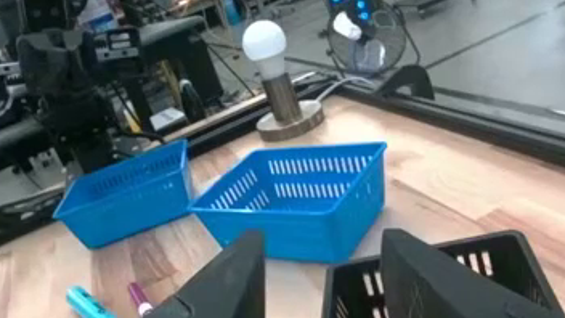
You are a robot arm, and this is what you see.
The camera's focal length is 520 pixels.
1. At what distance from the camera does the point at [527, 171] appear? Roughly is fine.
approx. 17 inches
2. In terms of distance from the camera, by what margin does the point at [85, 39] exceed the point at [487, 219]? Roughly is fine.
approx. 6 inches
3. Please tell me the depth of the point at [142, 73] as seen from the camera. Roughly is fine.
approx. 23 inches
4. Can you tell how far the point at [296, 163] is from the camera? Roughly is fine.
approx. 20 inches
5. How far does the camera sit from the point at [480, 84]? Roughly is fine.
approx. 116 inches
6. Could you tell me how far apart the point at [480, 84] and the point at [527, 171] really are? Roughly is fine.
approx. 106 inches
